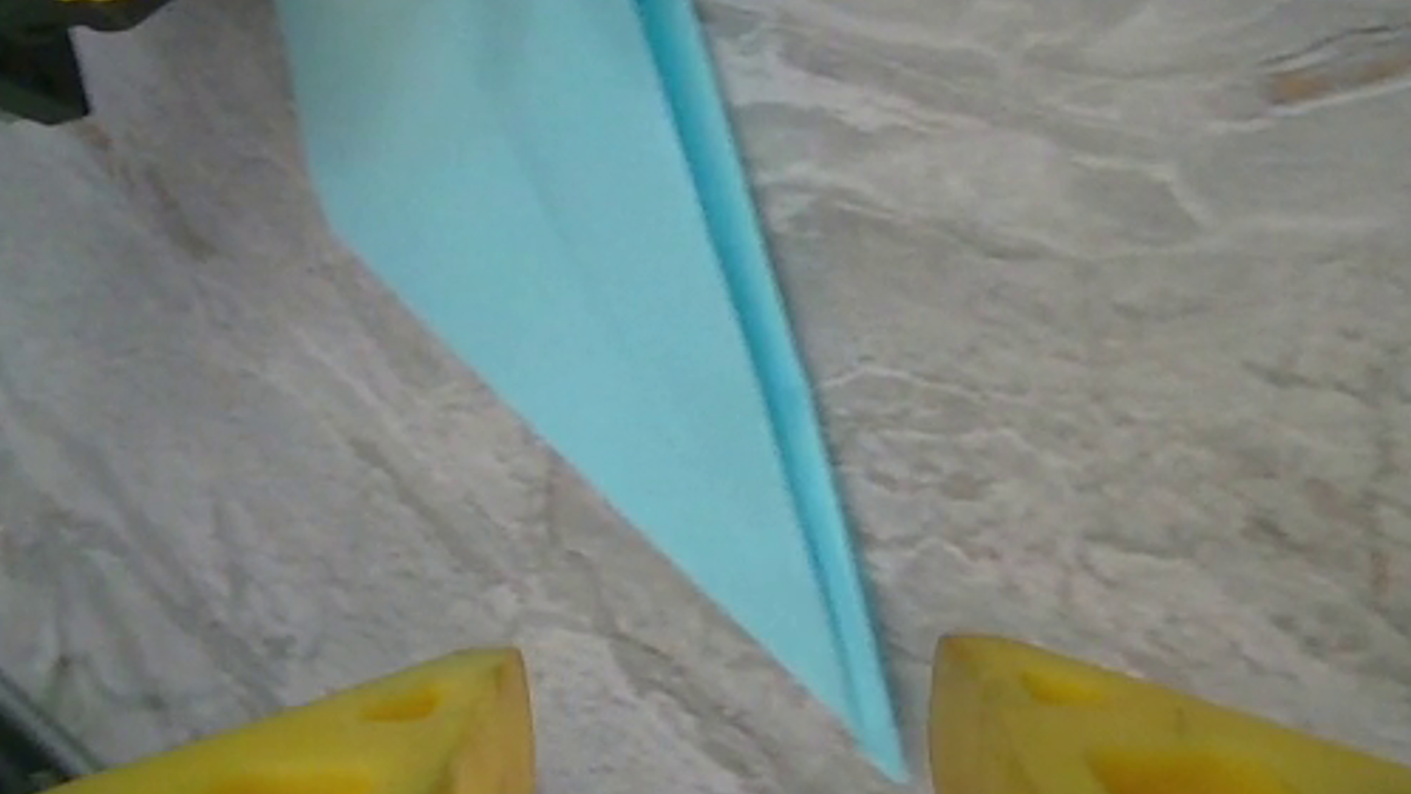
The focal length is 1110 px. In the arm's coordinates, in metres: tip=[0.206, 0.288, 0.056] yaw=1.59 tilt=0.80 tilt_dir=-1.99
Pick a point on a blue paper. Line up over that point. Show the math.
Blue paper: pixel (519, 140)
Where the gripper would land: (980, 553)
Error right in the picture ≈ -0.073 m
Error up in the picture ≈ 0.046 m
Picture right, in the arm's axes = (cos(yaw), sin(yaw)) = (cos(1.59), sin(1.59)) = (-0.019, 1.000)
Picture up, in the arm's axes = (-sin(yaw), cos(yaw)) = (-1.000, -0.019)
Move = error right × picture right + error up × picture up = -0.073 × (-0.019, 1.000) + 0.046 × (-1.000, -0.019) = (-0.045, -0.074) m
Goal = tip + move = (0.206, 0.288) + (-0.045, -0.074) = (0.161, 0.214) m
Length of the move = √((-0.045)² + (-0.074)²) = 0.087 m
Already lined up (within 0.02 m)? 0.087 ≥ 0.02, so no
